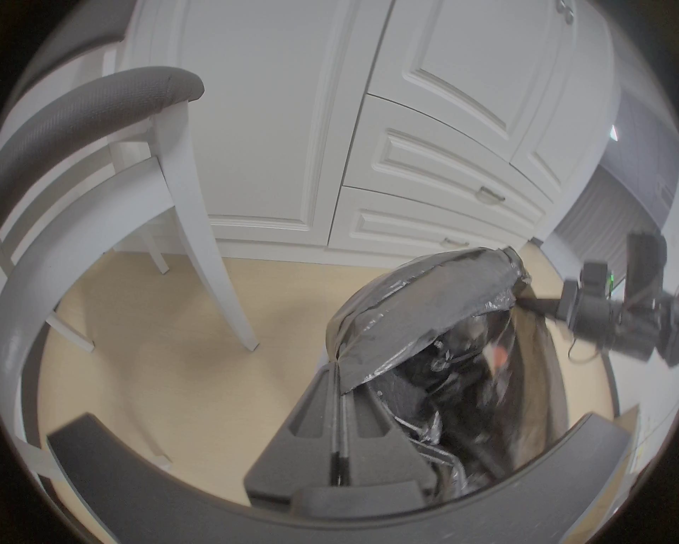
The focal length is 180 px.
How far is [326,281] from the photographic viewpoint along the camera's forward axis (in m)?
0.529

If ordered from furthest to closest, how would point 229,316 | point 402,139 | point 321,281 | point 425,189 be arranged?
point 321,281
point 425,189
point 402,139
point 229,316

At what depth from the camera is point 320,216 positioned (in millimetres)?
421

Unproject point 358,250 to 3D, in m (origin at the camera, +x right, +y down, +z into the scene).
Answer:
(0.059, -0.063, 0.526)

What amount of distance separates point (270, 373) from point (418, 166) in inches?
21.00

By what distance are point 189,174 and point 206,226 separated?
0.161 ft

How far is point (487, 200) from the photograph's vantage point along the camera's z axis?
39.7cm

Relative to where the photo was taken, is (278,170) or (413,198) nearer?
(278,170)

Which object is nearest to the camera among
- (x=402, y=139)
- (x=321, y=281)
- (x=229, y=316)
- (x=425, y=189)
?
(x=229, y=316)

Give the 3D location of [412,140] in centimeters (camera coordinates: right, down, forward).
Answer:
(14.5, -25.7, 29.2)

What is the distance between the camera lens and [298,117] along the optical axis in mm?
252

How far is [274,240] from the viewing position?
1.508ft

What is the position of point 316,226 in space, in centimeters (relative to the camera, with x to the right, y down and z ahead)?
(-5.3, -11.3, 44.3)

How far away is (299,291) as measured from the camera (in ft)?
1.604

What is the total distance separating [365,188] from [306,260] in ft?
0.890

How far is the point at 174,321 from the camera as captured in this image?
34.6 centimetres

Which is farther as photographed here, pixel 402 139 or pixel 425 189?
pixel 425 189

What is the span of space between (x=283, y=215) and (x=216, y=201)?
162mm

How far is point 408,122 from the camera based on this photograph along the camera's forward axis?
0.265 m

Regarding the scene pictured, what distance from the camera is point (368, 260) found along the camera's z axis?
1.848 ft

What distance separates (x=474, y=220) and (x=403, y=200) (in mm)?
253

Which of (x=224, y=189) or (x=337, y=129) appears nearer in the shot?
(x=337, y=129)

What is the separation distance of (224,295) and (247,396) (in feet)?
0.784
